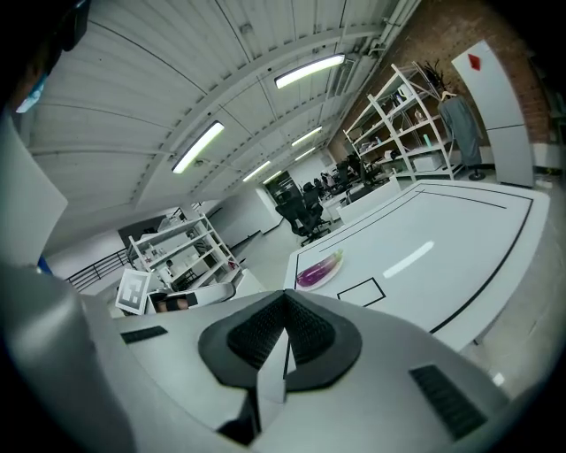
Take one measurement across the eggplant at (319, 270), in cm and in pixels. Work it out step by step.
True size ≈ 15.6 cm
Endpoints: (298, 283), (342, 257)
Apparent size = √((342 − 298)² + (283 − 257)²) = 51 px
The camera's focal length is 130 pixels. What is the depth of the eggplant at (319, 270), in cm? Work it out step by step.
Distance from the camera = focal length × true size / apparent size = 130 × 15.6 / 51 = 39.8 cm
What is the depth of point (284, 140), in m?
4.404
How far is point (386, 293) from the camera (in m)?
0.217
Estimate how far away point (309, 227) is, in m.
2.214
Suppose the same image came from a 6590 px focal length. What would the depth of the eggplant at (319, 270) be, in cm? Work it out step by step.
Distance from the camera = focal length × true size / apparent size = 6590 × 15.6 / 51 = 2015.8 cm
